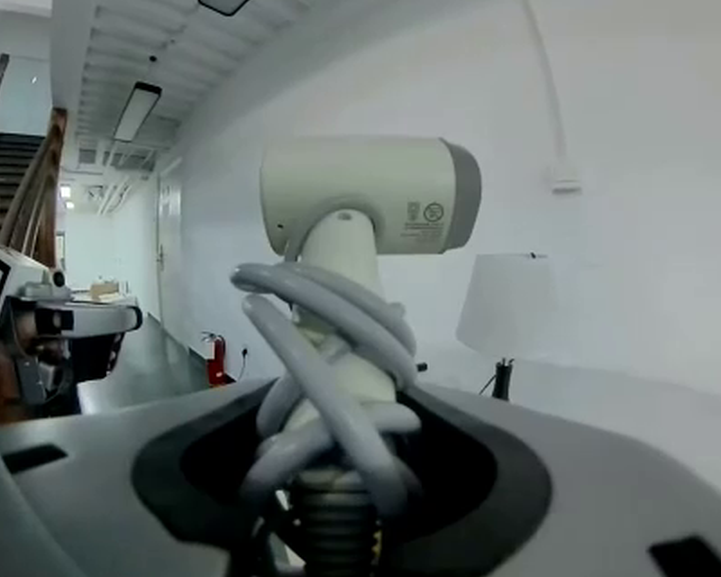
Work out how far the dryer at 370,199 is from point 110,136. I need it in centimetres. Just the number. 339.2
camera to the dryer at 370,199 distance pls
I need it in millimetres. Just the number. 126
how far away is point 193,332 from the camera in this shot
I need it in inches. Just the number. 93.2
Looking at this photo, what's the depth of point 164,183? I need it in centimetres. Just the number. 251.8
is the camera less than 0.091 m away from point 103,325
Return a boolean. false
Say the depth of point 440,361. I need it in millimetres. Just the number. 940
